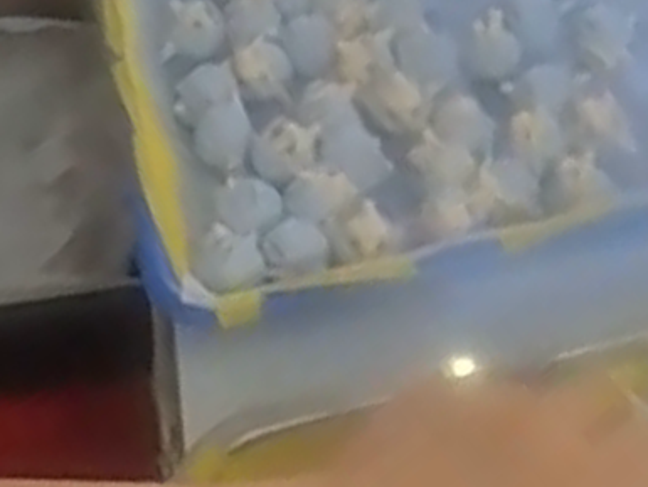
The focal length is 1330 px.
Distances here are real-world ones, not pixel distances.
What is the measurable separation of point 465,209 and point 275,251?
2.93 inches

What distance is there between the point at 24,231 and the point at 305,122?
0.391m

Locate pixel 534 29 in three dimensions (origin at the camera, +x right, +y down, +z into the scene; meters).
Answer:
(0.094, -0.095, 0.590)

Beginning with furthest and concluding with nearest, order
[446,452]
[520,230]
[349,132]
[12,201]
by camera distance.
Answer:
[12,201], [349,132], [520,230], [446,452]

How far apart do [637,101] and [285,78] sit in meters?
0.152

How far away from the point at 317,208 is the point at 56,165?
1.459 ft

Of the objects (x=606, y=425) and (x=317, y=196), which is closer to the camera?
(x=606, y=425)

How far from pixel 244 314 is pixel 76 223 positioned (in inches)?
17.10

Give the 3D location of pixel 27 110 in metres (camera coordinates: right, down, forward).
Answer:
(-0.210, -0.094, 0.948)

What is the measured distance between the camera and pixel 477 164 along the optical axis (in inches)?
21.06

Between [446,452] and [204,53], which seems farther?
[204,53]

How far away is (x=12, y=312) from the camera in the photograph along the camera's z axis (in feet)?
2.620

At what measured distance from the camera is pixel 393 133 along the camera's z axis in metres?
0.562

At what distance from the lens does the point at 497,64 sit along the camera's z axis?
57.2 centimetres

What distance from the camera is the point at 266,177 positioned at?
536mm

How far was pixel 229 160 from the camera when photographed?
554 mm

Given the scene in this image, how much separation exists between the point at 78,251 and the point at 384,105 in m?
0.373

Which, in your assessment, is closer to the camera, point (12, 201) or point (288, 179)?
point (288, 179)

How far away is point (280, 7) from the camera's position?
60.2cm

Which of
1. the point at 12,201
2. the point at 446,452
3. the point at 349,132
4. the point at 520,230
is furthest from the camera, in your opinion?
the point at 12,201

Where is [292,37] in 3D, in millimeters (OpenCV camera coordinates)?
(-14, -92, 594)

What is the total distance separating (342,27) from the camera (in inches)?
23.67

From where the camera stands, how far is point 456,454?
1.219 ft
